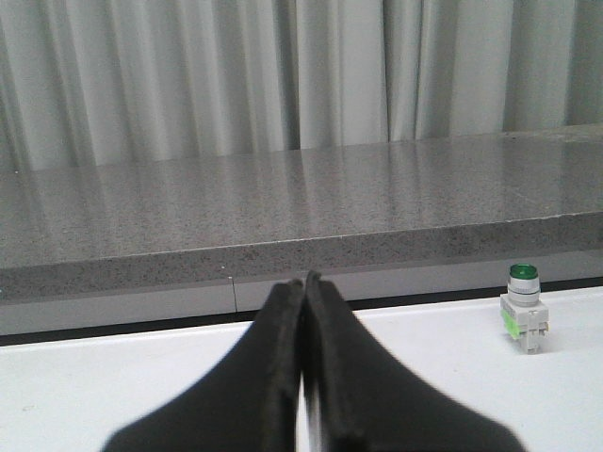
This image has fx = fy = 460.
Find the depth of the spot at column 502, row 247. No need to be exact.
about 21 inches
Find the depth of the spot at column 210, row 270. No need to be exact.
about 21 inches
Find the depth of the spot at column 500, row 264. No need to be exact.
about 21 inches
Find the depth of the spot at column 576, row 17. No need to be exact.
about 42 inches
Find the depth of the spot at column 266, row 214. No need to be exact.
about 24 inches
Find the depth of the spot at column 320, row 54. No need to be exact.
about 42 inches
